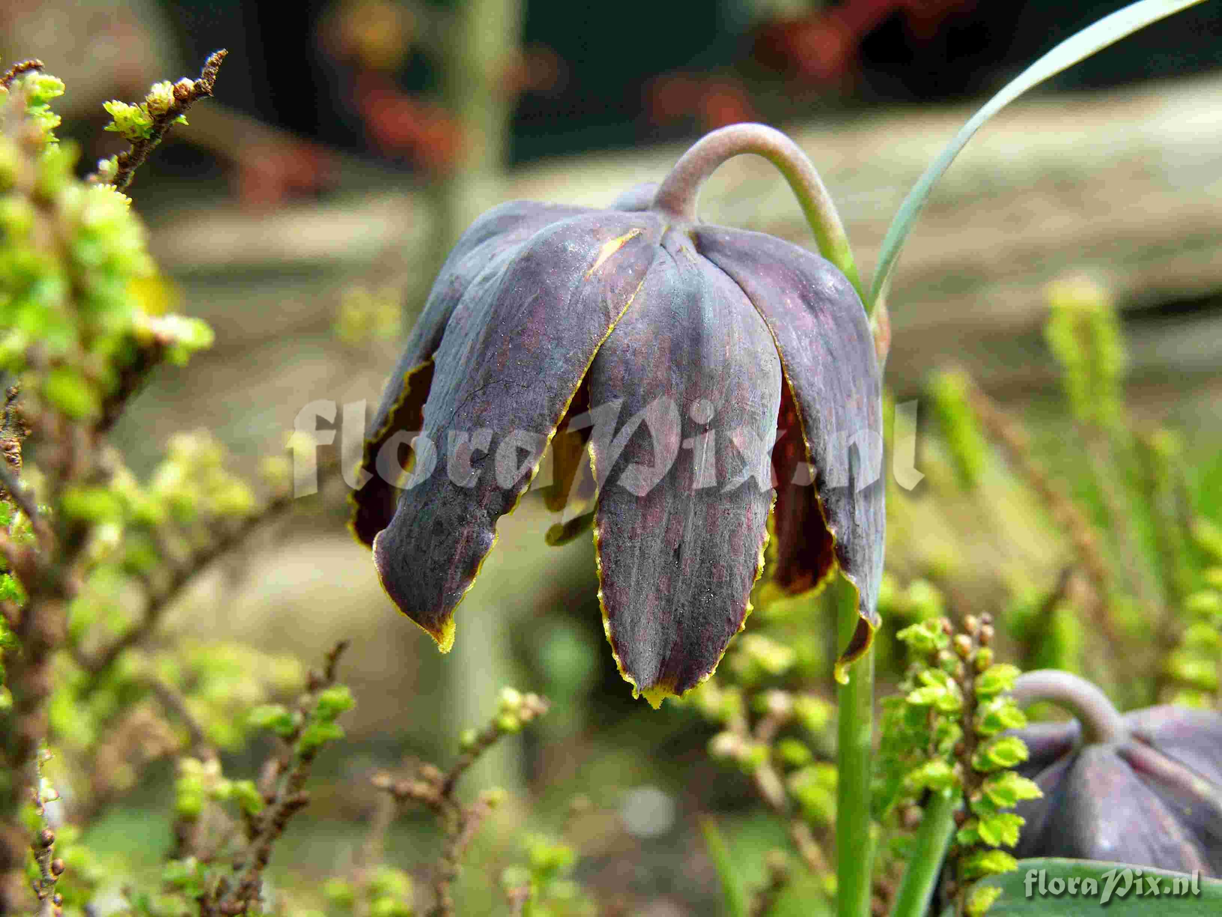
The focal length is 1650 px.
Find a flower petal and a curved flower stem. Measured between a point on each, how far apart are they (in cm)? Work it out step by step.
Flower petal: at (681, 471), depth: about 10.0 cm
Curved flower stem: at (790, 168), depth: about 11.3 cm
Offset in the image plane: about 2.2 cm
Depth offset = 11.3 - 10.0 = 1.3 cm
Distance = sqrt(offset in the image plane^2 + depth offset^2) = sqrt(2.2^2 + 1.3^2) = 2.6 cm
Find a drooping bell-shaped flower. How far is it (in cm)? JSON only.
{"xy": [635, 418], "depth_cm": 10.0}
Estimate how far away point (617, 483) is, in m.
0.100
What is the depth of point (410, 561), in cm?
10.1
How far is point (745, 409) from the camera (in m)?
0.101
